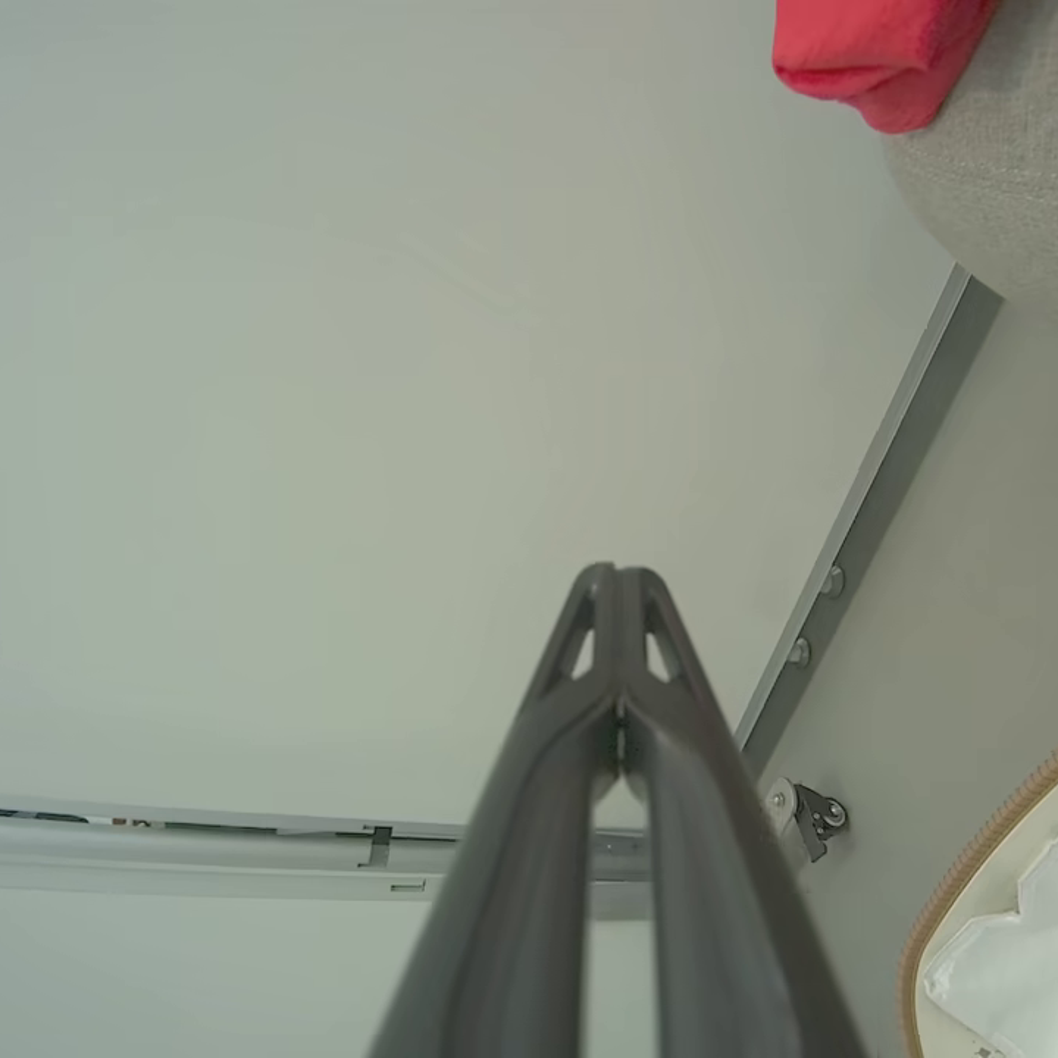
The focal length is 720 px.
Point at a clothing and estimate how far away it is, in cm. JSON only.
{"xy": [875, 58], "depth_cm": 23.3}
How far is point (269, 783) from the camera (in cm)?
83.1
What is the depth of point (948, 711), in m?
0.67
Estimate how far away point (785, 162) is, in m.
0.58
